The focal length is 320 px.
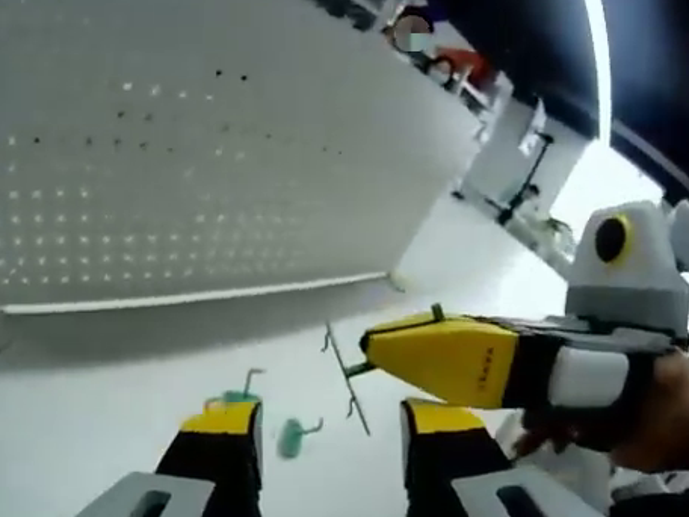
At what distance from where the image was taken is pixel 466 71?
3.383m

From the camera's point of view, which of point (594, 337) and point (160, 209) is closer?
point (594, 337)

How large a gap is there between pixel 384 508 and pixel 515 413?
0.335 m

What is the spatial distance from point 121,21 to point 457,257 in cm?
100.7

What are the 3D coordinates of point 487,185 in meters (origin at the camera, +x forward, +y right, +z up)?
(4.700, 2.293, 1.154)

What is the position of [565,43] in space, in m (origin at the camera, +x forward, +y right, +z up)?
(2.288, 2.477, 2.319)

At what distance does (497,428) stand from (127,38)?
0.662m

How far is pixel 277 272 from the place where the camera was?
0.462 metres

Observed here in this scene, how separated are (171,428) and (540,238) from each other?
3506 mm

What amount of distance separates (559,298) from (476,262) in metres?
0.590

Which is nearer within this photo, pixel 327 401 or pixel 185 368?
pixel 185 368

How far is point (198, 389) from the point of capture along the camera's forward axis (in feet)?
0.969

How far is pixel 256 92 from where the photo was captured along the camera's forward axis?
0.267 m

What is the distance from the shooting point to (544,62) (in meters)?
2.969

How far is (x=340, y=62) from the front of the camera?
0.296m

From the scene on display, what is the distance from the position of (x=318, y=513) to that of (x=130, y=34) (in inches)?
17.59

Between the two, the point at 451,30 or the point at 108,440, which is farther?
the point at 451,30

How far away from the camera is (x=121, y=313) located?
31.4cm

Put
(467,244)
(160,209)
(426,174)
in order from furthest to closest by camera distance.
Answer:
1. (467,244)
2. (426,174)
3. (160,209)

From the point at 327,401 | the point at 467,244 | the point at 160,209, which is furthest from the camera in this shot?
the point at 467,244

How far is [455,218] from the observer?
1.428m

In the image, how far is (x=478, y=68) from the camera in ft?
12.105

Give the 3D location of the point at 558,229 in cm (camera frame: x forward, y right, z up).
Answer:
(323.4, 257.1, 33.6)
